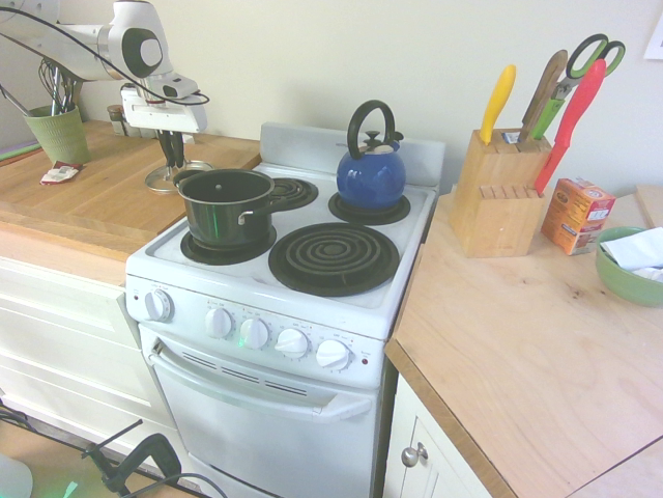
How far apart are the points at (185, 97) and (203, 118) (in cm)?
5.8
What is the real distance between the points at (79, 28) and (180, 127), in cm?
24.3
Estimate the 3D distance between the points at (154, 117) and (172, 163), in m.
0.112
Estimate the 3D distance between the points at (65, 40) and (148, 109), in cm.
20.4
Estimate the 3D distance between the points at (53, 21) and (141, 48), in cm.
19.2
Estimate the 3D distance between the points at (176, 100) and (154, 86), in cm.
4.7
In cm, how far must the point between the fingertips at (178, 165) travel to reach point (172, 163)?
1.6
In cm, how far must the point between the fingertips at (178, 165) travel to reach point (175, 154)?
3.8
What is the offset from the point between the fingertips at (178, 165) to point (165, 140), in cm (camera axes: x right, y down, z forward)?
-1.5, -4.9, -4.5
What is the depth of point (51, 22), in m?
0.555
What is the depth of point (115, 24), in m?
0.729
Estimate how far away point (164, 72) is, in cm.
84.2
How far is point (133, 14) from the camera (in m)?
0.755
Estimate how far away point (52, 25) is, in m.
0.562
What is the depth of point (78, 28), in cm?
73.1
